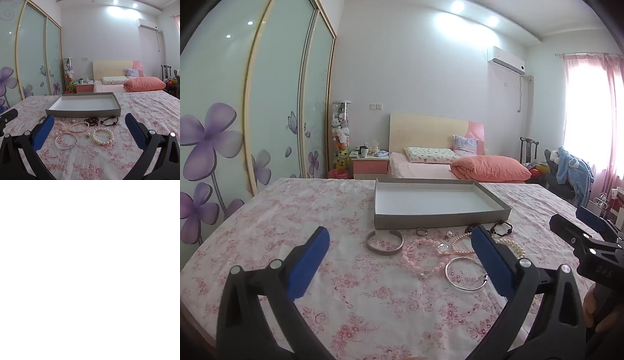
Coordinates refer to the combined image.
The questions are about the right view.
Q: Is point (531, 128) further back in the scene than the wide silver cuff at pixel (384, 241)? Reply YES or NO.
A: YES
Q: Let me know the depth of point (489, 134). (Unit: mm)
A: 2527
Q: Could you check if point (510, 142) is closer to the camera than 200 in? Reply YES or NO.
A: YES
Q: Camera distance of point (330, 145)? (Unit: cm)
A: 225.0
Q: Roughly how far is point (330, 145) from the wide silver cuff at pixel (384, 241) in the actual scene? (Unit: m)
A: 2.275
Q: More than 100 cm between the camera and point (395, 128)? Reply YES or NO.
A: YES
